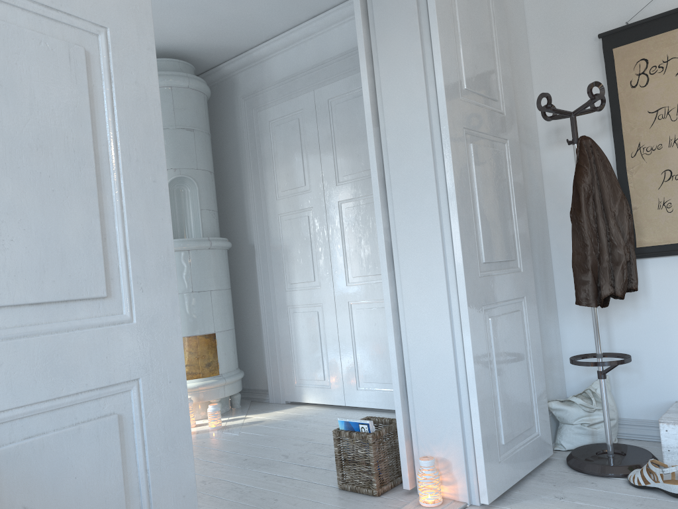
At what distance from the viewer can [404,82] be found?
2399mm

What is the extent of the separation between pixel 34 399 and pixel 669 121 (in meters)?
2.86

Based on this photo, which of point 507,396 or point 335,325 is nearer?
point 507,396

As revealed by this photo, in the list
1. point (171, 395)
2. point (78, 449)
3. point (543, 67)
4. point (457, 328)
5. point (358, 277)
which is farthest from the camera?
point (358, 277)

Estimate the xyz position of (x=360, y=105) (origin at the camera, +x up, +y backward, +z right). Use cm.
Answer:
(110, -402, 15)

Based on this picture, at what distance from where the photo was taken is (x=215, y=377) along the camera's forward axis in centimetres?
434

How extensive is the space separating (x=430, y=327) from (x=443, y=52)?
1.09 m

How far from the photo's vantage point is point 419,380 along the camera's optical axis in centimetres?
242

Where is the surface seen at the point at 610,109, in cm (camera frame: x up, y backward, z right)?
(78, -295, 136)

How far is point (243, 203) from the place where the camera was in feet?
16.2

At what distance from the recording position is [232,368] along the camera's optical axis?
177 inches

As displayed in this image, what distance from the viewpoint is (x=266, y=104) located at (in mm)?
4612

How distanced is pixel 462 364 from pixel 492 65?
4.38 feet

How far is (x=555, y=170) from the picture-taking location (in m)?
3.14

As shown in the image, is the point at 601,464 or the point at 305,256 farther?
the point at 305,256

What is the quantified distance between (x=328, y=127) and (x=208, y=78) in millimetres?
1458

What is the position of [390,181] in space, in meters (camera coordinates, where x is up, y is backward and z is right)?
(0.35, -2.47, 0.22)

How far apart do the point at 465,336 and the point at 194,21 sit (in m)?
3.06

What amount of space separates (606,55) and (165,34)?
296 cm

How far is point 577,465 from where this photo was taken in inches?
101

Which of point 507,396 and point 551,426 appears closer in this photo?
point 507,396

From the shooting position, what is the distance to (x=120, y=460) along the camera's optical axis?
1.13 metres

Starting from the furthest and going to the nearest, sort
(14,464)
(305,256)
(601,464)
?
(305,256) → (601,464) → (14,464)
